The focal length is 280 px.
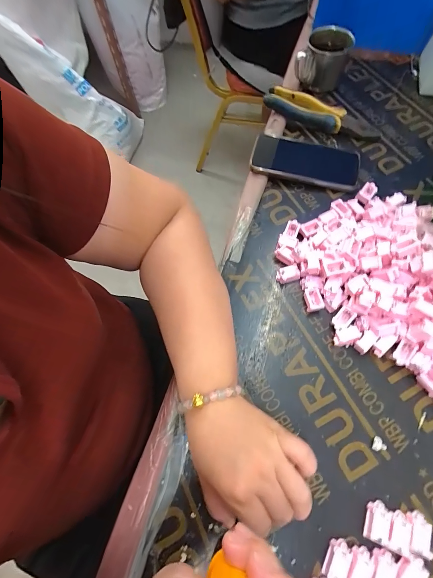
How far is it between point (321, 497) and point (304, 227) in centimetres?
30.9

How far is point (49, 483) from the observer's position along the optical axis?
0.781 ft

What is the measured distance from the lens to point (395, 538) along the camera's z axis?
0.811ft

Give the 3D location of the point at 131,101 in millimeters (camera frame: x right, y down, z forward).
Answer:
(-443, -984, 1467)

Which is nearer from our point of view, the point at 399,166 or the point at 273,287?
the point at 273,287

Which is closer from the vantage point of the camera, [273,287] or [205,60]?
[273,287]

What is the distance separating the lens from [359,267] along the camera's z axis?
337 millimetres

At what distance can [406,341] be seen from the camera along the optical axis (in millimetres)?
313

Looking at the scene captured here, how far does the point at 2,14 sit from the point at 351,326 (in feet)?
4.85

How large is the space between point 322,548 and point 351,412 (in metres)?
0.12

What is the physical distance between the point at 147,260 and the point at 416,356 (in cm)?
31.5

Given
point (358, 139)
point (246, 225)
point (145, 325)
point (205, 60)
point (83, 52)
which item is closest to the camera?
point (246, 225)

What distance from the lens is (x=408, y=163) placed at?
435 millimetres

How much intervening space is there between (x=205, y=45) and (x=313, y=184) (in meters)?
0.85

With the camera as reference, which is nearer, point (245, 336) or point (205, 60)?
point (245, 336)

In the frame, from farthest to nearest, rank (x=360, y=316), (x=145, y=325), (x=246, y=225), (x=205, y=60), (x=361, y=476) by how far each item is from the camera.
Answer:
1. (x=205, y=60)
2. (x=145, y=325)
3. (x=246, y=225)
4. (x=360, y=316)
5. (x=361, y=476)

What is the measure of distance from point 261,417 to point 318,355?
10.8 centimetres

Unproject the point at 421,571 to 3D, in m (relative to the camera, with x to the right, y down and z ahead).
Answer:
(0.179, 0.246, 0.238)

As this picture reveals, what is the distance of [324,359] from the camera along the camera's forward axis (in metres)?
0.32

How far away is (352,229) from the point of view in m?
0.37

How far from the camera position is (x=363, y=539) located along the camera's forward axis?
0.26 meters

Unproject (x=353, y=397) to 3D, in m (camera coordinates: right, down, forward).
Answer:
(0.154, 0.122, 0.306)

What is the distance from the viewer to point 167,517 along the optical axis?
0.27 m
